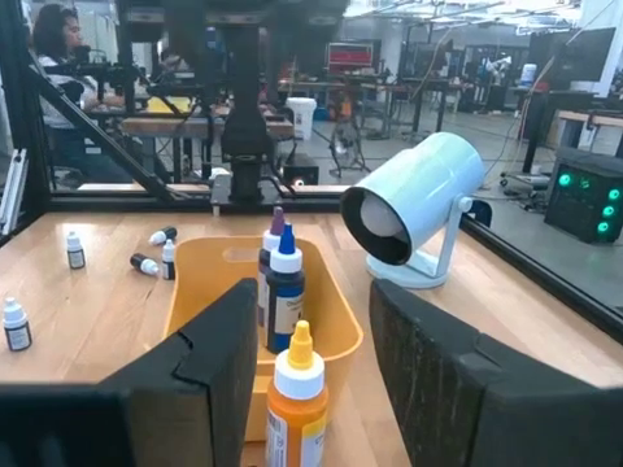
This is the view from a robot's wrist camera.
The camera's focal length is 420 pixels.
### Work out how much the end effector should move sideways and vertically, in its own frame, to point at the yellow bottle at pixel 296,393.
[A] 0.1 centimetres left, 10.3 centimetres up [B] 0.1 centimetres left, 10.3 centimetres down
B

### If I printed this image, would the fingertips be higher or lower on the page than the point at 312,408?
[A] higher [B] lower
A

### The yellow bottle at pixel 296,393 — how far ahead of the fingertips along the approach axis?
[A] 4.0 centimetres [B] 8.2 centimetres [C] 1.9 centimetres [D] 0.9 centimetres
B

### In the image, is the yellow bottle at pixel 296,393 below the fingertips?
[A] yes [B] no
A

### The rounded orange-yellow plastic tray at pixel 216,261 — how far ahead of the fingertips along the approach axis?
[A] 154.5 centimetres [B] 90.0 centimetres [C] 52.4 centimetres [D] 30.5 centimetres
D

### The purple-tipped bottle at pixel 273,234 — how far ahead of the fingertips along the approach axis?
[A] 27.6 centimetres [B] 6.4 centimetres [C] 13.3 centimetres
A

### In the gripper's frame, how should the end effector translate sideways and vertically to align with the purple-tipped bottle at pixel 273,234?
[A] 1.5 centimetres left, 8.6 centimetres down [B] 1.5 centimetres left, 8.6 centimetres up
A

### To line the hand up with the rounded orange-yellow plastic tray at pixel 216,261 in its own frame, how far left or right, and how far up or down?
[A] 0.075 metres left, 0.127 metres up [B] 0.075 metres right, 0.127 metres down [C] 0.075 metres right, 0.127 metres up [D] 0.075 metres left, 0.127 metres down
D

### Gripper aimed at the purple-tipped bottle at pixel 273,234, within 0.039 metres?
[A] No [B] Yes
A

